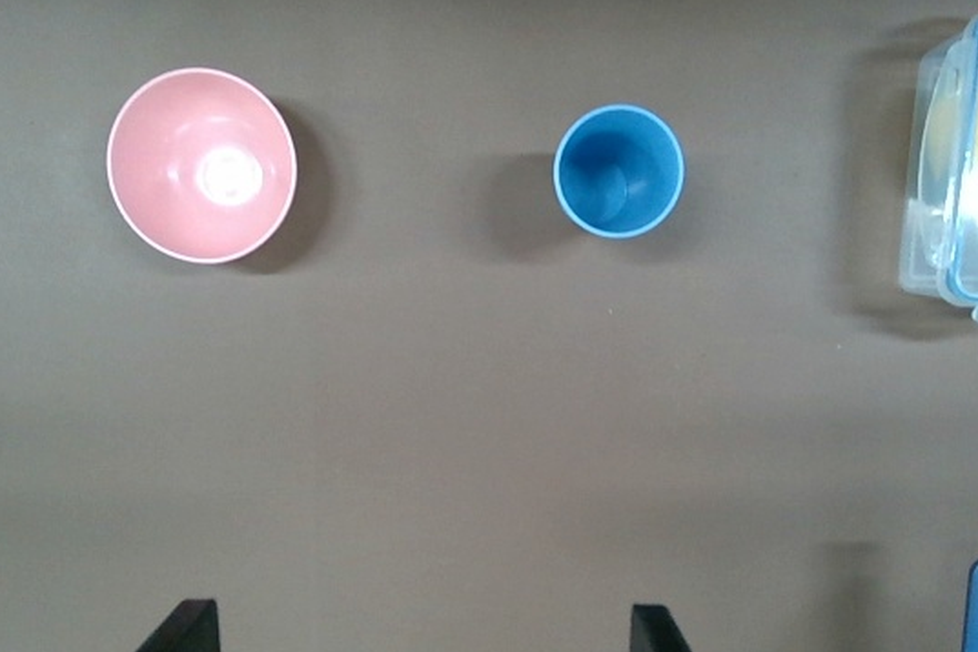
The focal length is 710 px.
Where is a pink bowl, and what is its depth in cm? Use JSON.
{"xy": [201, 159], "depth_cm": 53.9}
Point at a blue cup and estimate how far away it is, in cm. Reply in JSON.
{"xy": [621, 159], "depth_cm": 51.9}
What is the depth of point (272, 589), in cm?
59.6
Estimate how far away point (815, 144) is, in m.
0.548
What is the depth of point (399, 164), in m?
0.551
